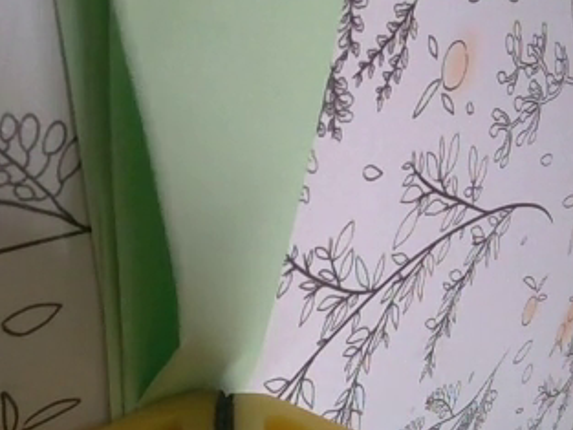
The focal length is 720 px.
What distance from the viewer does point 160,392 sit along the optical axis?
0.086 meters

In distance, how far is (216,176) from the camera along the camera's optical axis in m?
0.080

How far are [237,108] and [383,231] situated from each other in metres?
0.050

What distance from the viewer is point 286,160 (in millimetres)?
88

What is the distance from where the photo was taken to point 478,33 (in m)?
0.131

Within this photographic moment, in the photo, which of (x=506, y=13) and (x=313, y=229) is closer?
(x=313, y=229)

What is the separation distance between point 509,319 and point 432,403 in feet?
0.124

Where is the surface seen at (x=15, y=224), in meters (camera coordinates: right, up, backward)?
(-0.026, -0.001, -0.066)

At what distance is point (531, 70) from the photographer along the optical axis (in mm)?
154

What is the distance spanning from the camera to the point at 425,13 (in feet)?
0.375

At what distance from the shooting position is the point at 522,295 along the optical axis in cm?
18.6

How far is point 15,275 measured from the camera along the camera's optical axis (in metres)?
0.067

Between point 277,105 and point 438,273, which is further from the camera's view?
point 438,273

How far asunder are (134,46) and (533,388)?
0.596 feet

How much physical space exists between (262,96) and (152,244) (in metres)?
0.021

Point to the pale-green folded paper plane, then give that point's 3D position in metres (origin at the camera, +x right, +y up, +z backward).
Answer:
[220, 2], at (-0.007, 0.022, -0.073)

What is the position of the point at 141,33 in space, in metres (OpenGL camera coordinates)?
(-0.014, 0.018, -0.067)

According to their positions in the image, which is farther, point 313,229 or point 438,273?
point 438,273
